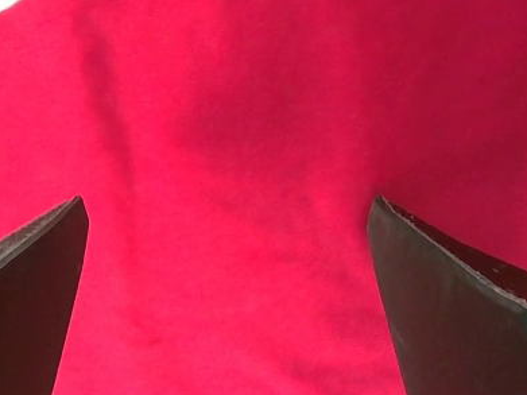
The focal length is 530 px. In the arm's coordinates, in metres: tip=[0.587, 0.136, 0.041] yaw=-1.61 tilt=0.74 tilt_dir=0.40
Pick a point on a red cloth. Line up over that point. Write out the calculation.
Red cloth: at (425, 30)
Going straight down, the gripper lands at: (252, 189)
Gap right in the image ≈ 0.050 m
Gap up in the image ≈ 0.051 m
Image right, in the arm's axes = (cos(yaw), sin(yaw)) = (cos(-1.61), sin(-1.61)) = (-0.039, -0.999)
Image up, in the arm's axes = (-sin(yaw), cos(yaw)) = (0.999, -0.039)
Move = gap right · image right + gap up · image up = 0.050 · (-0.039, -0.999) + 0.051 · (0.999, -0.039) = (0.049, -0.052) m
Target = tip + move = (0.587, 0.136) + (0.049, -0.052) = (0.636, 0.084) m
Length of the move = √(0.049² + (-0.052)²) = 0.071 m
Lined up before moving (within 0.02 m)? 0.071 ≥ 0.02, so no
